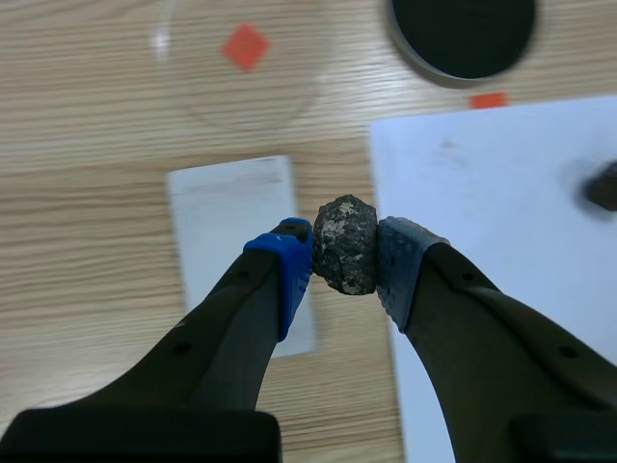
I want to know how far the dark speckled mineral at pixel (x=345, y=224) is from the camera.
12.8 cm
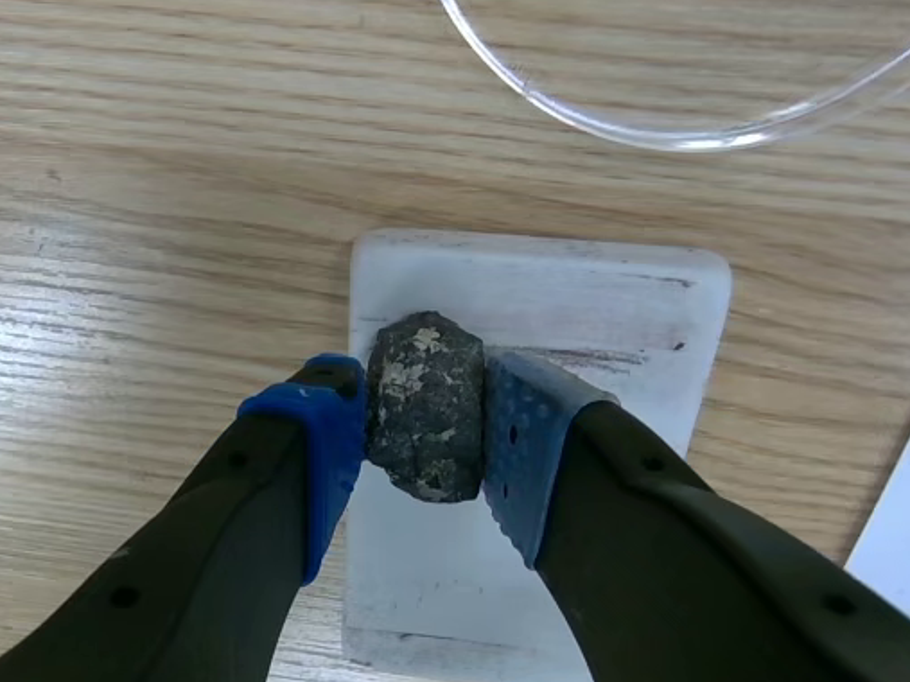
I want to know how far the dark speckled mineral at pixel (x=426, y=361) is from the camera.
12.8 cm
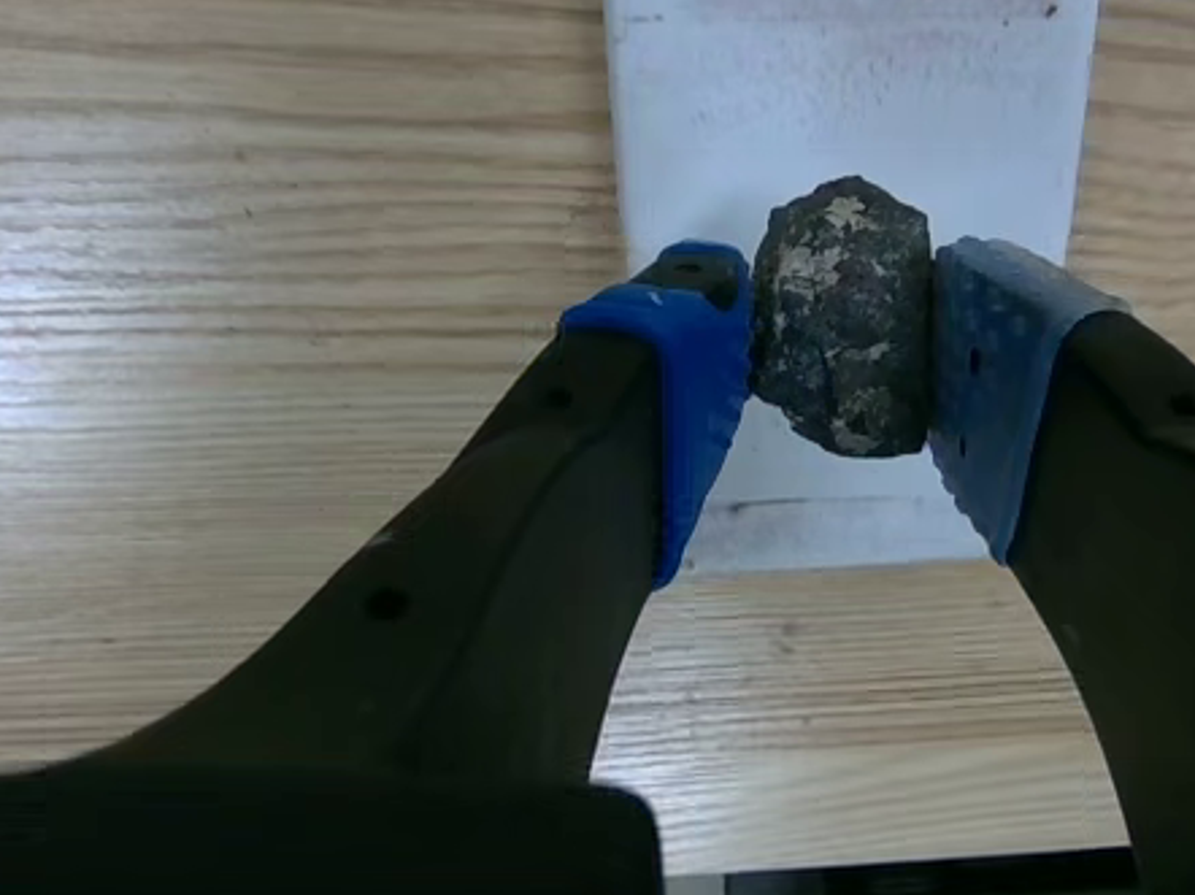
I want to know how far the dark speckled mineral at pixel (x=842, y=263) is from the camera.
12.7 cm
